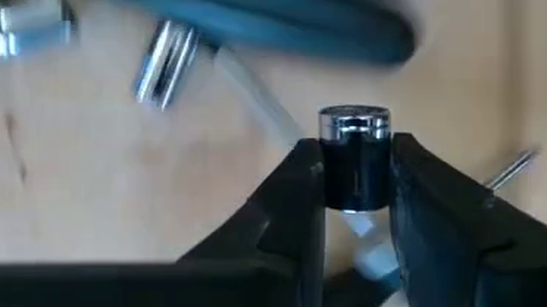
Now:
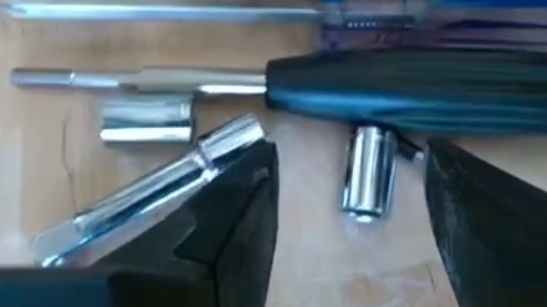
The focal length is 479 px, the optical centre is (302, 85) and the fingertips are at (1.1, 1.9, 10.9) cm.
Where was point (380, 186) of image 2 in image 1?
[179, 75]
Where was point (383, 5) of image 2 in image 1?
out of view
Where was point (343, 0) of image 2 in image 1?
out of view
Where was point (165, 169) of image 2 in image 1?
out of view
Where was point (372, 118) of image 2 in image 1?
[180, 17]
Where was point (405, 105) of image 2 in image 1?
[209, 14]
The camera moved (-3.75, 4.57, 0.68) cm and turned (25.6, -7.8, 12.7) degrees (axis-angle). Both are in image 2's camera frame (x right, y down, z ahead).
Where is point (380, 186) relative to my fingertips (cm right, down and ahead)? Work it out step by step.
In image 1: (179, 75)
Lens distortion: small
Without the rotation = (179, 75) rotated by (-25.6, 7.8, -12.7) degrees = (264, 322)
Shift in y = 322 - 186 = 136 px
Pixels from centre = 322 - 85 = 237 px
Depth = (focal length * move down - pixels from centre * move ahead) / shift = (479 * 4.57 - 237 * 0.68) / 136 = (2189.03 - 161.16) / 136 = 2027.87 / 136 = 14.9 cm
Right of the camera = (x - centre x) * depth / focal length = (380 - 302) * 14.9 / 479 = 2.4 cm
Down from the camera = (y - centre y) * depth / focal length = (186 - 85) * 14.9 / 479 = 3.1 cm
From the fingertips = (right, down, depth) - fingertips = (2.4, 3.1, 14.9) - (1.1, 1.9, 10.9) = (1.3, 1.2, 4.0) cm
Between the fingers? no
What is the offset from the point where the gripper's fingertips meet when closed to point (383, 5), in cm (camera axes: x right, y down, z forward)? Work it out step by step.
In image 1: out of view, so can't triangulate
Depth: about 16.0 cm
Right of the camera = (x - centre x) * depth / focal length = (383 - 302) * 16.0 / 479 = 2.7 cm
Down from the camera = (y - centre y) * depth / focal length = (5 - 85) * 16.0 / 479 = -2.7 cm
From the fingertips = (right, down, depth) - fingertips = (2.7, -2.7, 16.0) - (1.1, 1.9, 10.9) = (1.6, -4.6, 5.1) cm
Between the fingers? no
